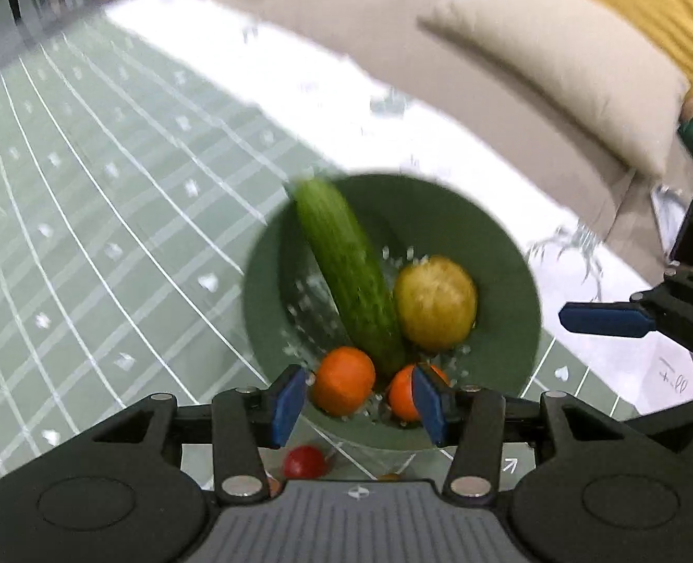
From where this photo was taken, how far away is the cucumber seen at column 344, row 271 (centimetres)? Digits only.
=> 25.0
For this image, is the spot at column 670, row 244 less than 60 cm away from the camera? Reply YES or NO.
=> YES.
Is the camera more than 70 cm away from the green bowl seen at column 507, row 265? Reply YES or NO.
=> NO.
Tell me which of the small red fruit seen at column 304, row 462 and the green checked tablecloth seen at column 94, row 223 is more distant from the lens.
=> green checked tablecloth
